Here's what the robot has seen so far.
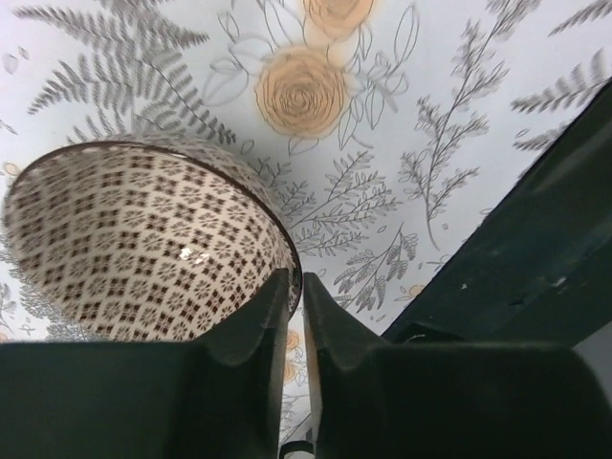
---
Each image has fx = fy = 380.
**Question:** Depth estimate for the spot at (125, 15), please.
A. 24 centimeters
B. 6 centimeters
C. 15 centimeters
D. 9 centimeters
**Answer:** C

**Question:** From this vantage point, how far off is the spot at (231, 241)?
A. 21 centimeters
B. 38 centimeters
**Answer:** A

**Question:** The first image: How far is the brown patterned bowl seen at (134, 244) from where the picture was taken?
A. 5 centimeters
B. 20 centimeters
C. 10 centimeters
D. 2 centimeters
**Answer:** B

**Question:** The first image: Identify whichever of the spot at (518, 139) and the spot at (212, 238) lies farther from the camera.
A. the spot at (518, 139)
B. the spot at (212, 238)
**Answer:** B

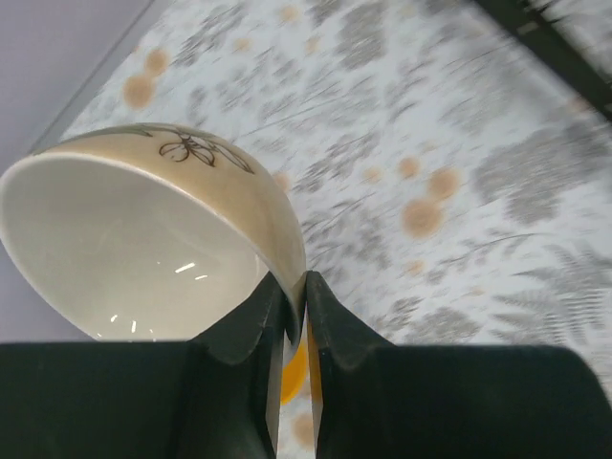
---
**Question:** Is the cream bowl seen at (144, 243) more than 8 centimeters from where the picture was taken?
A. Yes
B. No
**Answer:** A

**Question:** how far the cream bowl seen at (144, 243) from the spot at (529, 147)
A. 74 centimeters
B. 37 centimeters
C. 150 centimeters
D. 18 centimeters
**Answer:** B

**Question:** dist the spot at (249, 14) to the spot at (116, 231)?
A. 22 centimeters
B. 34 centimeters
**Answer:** B

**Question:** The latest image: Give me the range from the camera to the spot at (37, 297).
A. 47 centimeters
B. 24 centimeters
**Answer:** A

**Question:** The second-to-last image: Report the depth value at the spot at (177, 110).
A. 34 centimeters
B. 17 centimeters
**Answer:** B

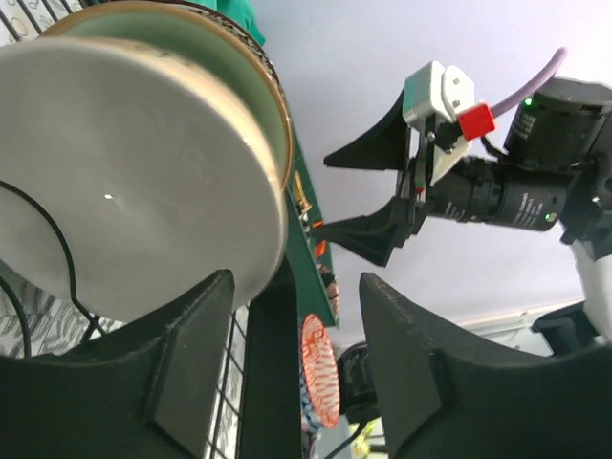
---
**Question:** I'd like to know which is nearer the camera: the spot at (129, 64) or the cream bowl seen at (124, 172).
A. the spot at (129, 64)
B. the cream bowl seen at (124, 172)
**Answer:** A

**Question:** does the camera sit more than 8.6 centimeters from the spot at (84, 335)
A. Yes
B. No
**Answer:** A

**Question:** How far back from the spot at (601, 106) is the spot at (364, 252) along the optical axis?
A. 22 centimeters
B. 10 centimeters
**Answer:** B

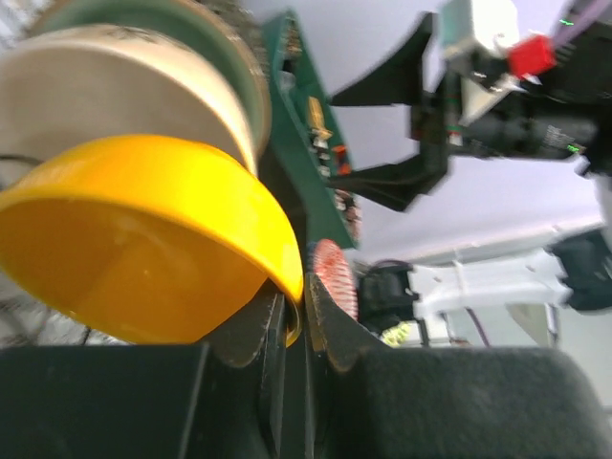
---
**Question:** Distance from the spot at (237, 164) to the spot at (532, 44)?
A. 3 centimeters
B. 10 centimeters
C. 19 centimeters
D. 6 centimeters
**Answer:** C

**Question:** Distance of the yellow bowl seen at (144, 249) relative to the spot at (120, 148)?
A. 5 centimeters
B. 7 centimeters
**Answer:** B

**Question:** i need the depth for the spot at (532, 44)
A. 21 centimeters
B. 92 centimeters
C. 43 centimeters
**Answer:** A

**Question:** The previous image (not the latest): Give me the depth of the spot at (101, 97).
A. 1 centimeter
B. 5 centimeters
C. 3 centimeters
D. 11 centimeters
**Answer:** D

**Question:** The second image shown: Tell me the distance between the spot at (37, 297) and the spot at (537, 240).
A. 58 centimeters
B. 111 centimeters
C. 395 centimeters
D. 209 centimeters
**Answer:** A

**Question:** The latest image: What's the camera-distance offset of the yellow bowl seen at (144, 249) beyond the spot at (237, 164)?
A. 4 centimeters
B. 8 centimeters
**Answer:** A

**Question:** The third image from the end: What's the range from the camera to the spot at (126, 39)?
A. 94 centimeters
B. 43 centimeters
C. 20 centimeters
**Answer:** B

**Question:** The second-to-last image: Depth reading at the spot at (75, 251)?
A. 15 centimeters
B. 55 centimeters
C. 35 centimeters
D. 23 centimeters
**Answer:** A

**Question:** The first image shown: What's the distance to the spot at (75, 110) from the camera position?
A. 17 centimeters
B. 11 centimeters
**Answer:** A

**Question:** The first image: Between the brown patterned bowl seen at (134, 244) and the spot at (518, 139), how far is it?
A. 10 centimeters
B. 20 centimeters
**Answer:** B

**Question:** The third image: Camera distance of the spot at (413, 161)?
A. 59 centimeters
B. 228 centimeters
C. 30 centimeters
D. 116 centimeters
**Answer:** C

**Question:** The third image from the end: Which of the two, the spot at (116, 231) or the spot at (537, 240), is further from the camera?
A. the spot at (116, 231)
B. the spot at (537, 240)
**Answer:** B

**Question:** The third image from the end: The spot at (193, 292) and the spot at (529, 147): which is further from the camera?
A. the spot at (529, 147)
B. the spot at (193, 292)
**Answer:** A

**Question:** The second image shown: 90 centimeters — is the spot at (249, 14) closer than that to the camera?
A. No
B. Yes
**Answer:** B

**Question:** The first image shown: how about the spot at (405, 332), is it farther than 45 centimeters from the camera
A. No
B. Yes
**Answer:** A

